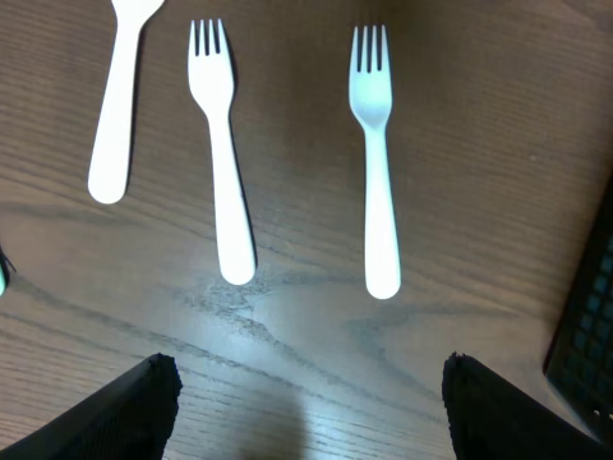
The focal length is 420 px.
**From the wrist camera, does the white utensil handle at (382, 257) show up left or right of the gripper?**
Right, that's it.

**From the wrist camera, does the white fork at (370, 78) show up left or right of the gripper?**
Right, that's it.

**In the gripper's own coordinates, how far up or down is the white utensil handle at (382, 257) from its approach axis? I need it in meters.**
Go 0.058 meters down.

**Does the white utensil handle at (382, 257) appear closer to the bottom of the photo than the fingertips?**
No.

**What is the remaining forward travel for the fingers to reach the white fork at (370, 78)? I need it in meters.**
Around 0.188 meters forward.

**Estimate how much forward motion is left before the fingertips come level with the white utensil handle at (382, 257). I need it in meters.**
Looks like 0.157 meters.

